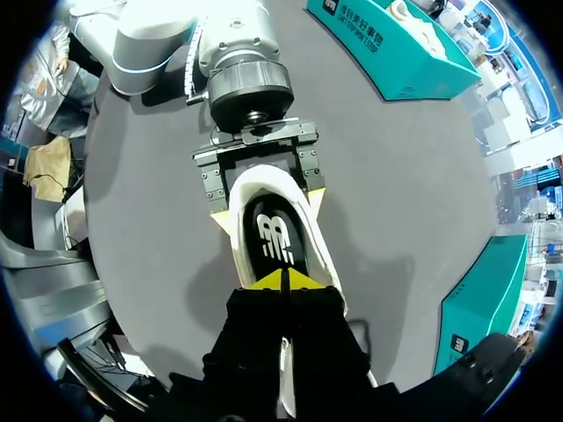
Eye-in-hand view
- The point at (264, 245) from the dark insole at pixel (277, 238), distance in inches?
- 0.6 inches.
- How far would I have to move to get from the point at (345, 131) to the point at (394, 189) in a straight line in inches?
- 4.6 inches.
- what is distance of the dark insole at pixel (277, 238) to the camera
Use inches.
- 7.5 inches.
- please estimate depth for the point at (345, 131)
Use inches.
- 10.0 inches.
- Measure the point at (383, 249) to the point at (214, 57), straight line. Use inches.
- 12.8 inches.
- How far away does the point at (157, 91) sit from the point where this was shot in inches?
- 9.4 inches.
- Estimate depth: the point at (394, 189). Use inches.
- 9.8 inches.
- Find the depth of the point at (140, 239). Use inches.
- 8.4 inches.
